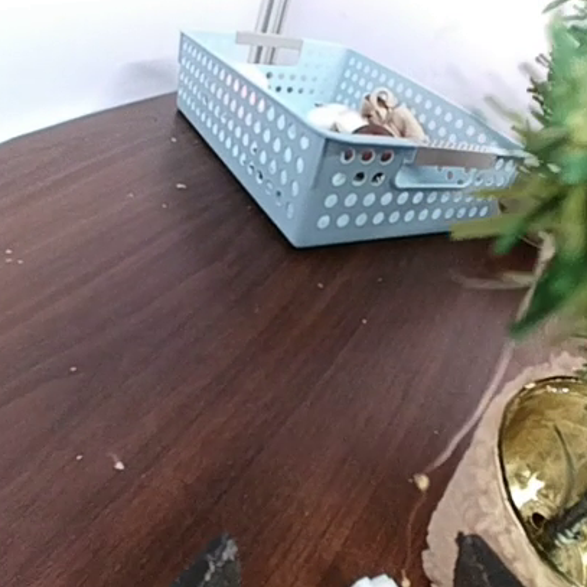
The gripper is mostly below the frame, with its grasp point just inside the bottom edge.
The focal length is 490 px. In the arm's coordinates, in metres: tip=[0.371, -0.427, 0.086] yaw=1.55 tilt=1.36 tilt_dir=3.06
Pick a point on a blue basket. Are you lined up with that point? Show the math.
Blue basket: pixel (332, 188)
Going straight down, the gripper lands: below the image
Gap right in the image ~ -0.006 m
Gap up in the image ~ 0.223 m
Image right, in the arm's axes = (cos(yaw), sin(yaw)) = (cos(1.55), sin(1.55)) = (0.021, 1.000)
Image up, in the arm's axes = (-sin(yaw), cos(yaw)) = (-1.000, 0.021)
Move = gap right * image right + gap up * image up = -0.006 * (0.021, 1.000) + 0.223 * (-1.000, 0.021) = (-0.223, -0.001) m
Target = tip + move = (0.371, -0.427) + (-0.223, -0.001) = (0.148, -0.428) m
Distance to move = sqrt((-0.223)**2 + (-0.001)**2) = 0.223 m
Lined up (within 0.02 m)? 0.223 >= 0.02, so no
